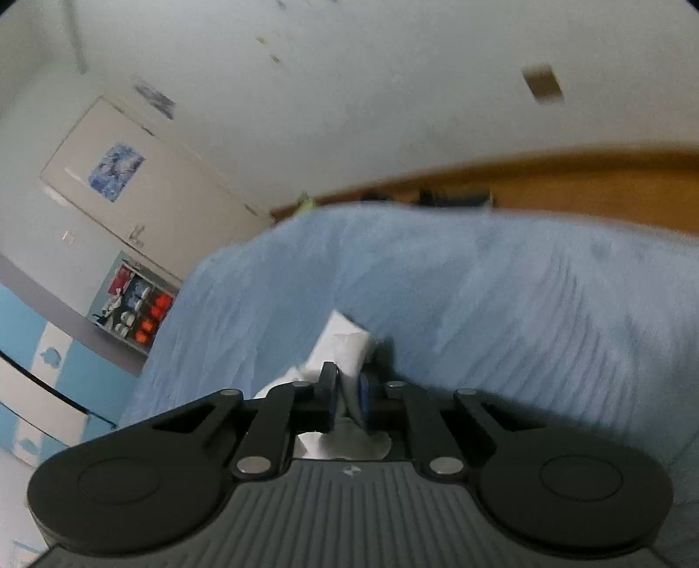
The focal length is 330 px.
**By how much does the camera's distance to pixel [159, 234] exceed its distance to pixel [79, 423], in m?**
Pixel [159, 234] is farther from the camera than pixel [79, 423] by 1.11 metres.

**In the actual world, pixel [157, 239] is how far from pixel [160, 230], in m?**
The straight-line distance between pixel [157, 239] and pixel [160, 230] is 0.10 metres.

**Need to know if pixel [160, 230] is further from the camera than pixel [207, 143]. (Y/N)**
Y

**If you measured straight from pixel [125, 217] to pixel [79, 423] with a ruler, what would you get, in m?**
As the crow flies, pixel [125, 217] to pixel [79, 423] is 1.97 metres.

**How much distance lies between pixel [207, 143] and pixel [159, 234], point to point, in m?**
The distance separating pixel [207, 143] and pixel [159, 234] is roughly 1.11 metres.

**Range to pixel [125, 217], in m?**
The depth of pixel [125, 217] is 2.68 metres.

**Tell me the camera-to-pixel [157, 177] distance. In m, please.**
The estimated depth of pixel [157, 177] from the camera is 2.84 metres.

